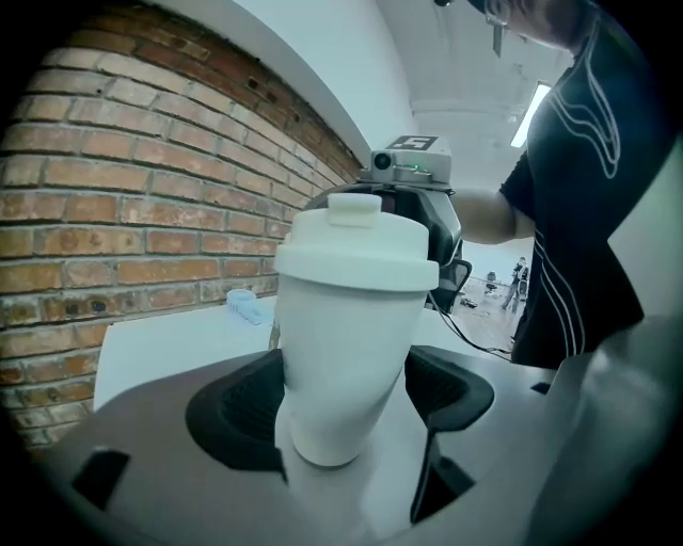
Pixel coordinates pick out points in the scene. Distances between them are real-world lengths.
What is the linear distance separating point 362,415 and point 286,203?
1.798 ft

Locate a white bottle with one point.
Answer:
(347, 363)

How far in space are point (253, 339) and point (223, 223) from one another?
0.282 meters

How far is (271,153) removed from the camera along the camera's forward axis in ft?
1.273

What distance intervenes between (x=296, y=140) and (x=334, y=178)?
259 millimetres

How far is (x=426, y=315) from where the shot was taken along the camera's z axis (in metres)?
0.524

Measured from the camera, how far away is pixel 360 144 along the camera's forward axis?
60.3 centimetres

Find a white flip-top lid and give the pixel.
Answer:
(358, 251)

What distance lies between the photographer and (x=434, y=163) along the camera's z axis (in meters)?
0.132

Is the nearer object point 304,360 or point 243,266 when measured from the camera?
point 304,360

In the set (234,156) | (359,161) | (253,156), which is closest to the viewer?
(234,156)

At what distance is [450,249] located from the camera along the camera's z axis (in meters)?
0.076

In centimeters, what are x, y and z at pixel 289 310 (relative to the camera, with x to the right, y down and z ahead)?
(-2.1, 1.5, 6.1)

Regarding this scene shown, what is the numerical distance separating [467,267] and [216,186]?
4.434 feet

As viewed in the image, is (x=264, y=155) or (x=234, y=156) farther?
(x=264, y=155)

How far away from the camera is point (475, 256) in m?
3.361

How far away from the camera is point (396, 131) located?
904 mm

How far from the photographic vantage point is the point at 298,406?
0.071 m

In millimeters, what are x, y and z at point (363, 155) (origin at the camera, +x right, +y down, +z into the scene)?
(102, -575, 685)
